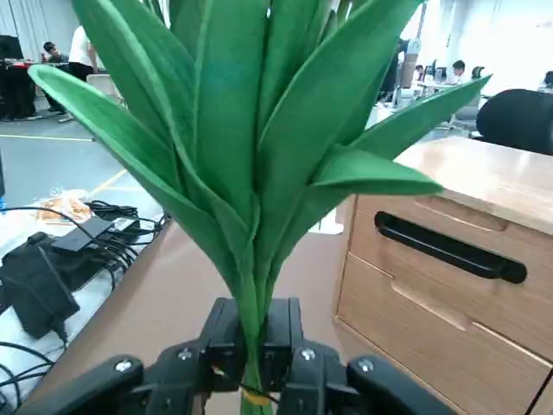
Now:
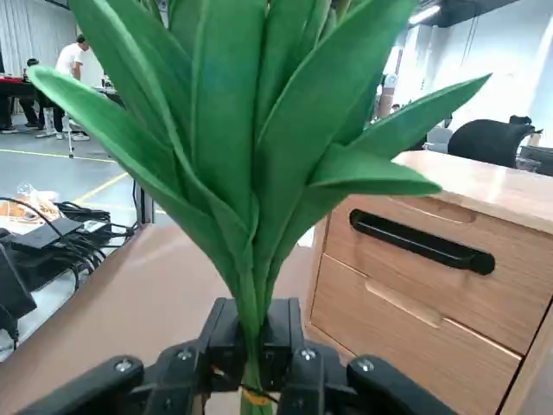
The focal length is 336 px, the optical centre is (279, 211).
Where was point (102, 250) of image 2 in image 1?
[133, 248]
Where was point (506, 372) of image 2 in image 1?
[536, 377]
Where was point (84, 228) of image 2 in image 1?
[114, 227]
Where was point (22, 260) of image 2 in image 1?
[62, 263]
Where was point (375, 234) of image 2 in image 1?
[400, 239]
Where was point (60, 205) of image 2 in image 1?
[90, 204]
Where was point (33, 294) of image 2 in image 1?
[75, 295]
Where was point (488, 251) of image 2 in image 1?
[520, 260]
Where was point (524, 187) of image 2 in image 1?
out of view
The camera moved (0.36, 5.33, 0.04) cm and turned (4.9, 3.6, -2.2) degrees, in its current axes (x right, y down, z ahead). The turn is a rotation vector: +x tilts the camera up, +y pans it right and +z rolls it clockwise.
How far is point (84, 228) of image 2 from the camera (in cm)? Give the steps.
Match in image 1: (114, 227)
Lens distortion: small
With the camera's turn undone = (114, 227) rotated by (-4.9, -3.6, 2.2) degrees = (85, 250)
Disparity in y = 250 - 228 = 22 px
Pixels from centre = 250 - 211 = 39 px
Depth = (focal length × move down - pixels from centre × move ahead) / disparity = (336 × 5.33 - 39 × 0.04) / 22 = (1790.88 - 1.56) / 22 = 1789.32 / 22 = 81.3 cm
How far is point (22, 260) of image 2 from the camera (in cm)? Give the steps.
Match in image 1: (62, 263)
Lens distortion: small
With the camera's turn undone = (62, 263) rotated by (-4.9, -3.6, 2.2) degrees = (24, 287)
Disparity in y = 287 - 260 = 27 px
Pixels from centre = 287 - 211 = 76 px
Depth = (focal length × move down - pixels from centre × move ahead) / disparity = (336 × 5.33 - 76 × 0.04) / 27 = (1790.88 - 3.04) / 27 = 1787.84 / 27 = 66.2 cm
